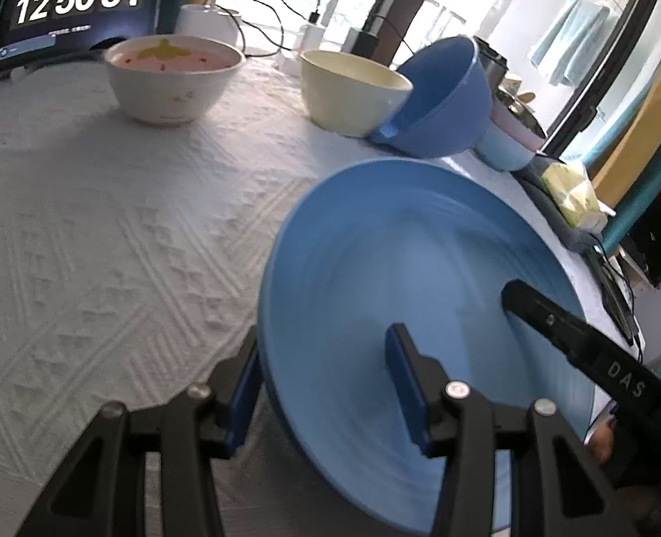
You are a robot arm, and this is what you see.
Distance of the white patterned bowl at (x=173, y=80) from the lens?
Approx. 15.5 centimeters
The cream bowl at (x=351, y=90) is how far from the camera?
Approx. 23.7 centimeters
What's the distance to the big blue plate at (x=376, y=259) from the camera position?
Approx. 15.4 centimeters
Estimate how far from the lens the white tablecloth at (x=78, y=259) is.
Approx. 11.9 centimeters
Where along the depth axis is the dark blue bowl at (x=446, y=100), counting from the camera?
Approx. 21.7 centimeters
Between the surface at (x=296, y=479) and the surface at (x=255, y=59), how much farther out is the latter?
Approx. 25.8 centimeters
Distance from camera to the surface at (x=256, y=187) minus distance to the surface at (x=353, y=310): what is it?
Approx. 6.7 centimeters
